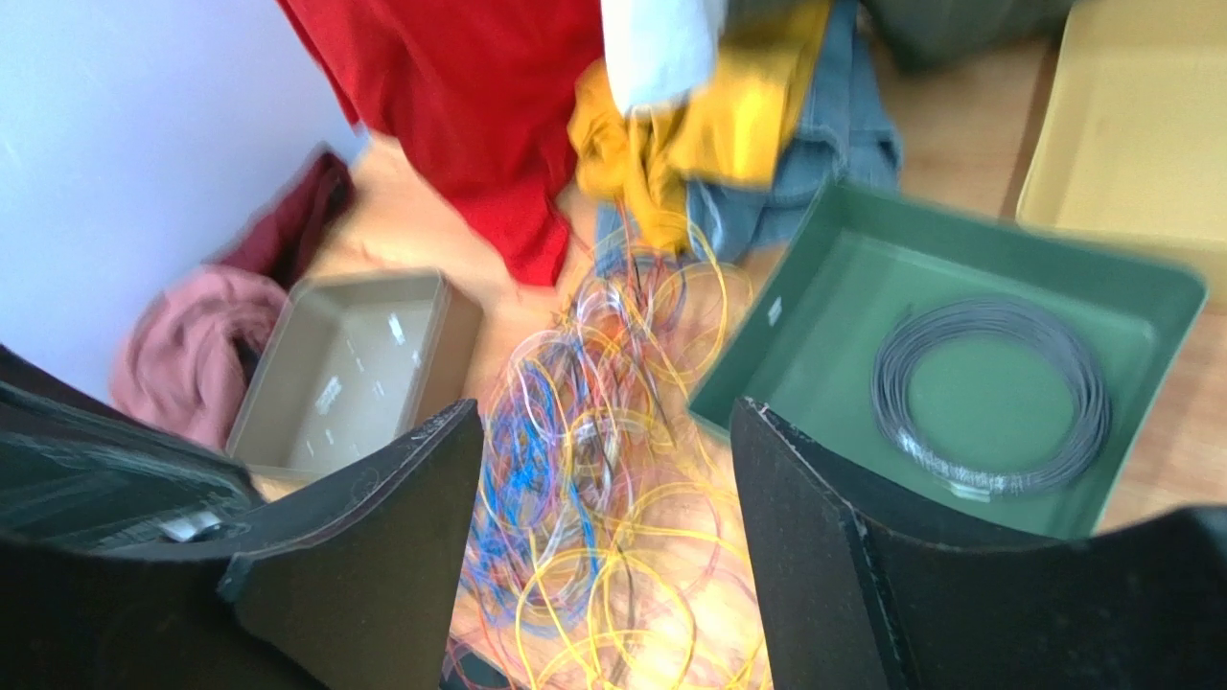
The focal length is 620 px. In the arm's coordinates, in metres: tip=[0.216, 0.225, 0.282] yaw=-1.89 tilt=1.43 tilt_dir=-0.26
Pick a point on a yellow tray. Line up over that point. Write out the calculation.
Yellow tray: pixel (1126, 175)
Going straight down, the gripper lands at: (785, 585)
Gap right in the image ≈ 0.248 m
Gap up in the image ≈ 0.226 m
Image right, in the arm's axes = (cos(yaw), sin(yaw)) = (cos(-1.89), sin(-1.89)) = (-0.314, -0.949)
Image up, in the arm's axes = (-sin(yaw), cos(yaw)) = (0.949, -0.314)
Move = gap right × image right + gap up × image up = 0.248 × (-0.314, -0.949) + 0.226 × (0.949, -0.314) = (0.137, -0.306) m
Target = tip + move = (0.216, 0.225) + (0.137, -0.306) = (0.353, -0.081) m
Distance to move = √(0.137² + (-0.306)²) = 0.335 m
Lined up before moving (within 0.02 m)? 0.335 ≥ 0.02, so no
